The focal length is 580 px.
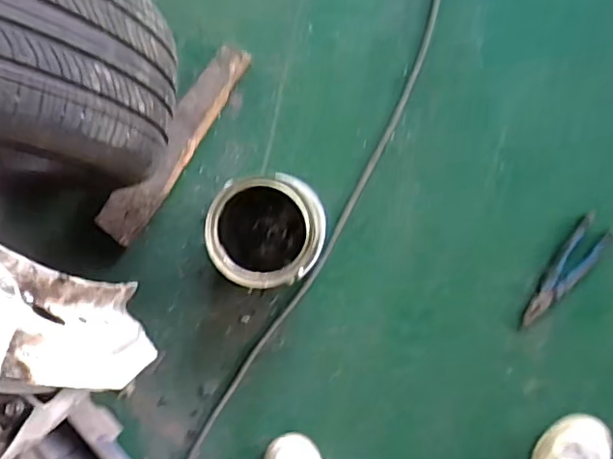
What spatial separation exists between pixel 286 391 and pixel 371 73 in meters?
0.558

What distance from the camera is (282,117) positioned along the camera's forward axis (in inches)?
38.93

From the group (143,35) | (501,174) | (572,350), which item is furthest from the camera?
(572,350)

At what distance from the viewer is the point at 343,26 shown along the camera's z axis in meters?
0.962

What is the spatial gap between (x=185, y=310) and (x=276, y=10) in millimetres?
539

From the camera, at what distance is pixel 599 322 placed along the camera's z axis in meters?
1.054

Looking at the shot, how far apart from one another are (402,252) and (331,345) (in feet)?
0.642

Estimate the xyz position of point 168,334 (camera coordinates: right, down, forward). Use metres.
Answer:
(-0.243, 0.185, 1.016)

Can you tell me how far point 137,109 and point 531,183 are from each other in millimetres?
618

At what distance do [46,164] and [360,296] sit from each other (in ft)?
1.743

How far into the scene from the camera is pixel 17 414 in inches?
17.00

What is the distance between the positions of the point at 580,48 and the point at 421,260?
15.56 inches

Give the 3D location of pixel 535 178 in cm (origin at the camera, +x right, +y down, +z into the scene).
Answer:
(35.4, -7.9, 93.0)

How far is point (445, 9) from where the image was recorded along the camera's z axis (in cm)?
92.3

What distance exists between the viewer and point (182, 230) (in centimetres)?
100.2

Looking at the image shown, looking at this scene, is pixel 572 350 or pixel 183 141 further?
pixel 572 350

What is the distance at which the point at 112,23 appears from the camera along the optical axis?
22.61 inches

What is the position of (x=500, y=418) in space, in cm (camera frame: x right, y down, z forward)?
(31.3, 30.5, 96.5)

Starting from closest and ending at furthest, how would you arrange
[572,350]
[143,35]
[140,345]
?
[140,345] < [143,35] < [572,350]

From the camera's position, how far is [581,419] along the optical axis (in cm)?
90.4

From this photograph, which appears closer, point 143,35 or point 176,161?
point 143,35

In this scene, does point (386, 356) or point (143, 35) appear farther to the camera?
point (386, 356)

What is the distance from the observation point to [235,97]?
0.989 m
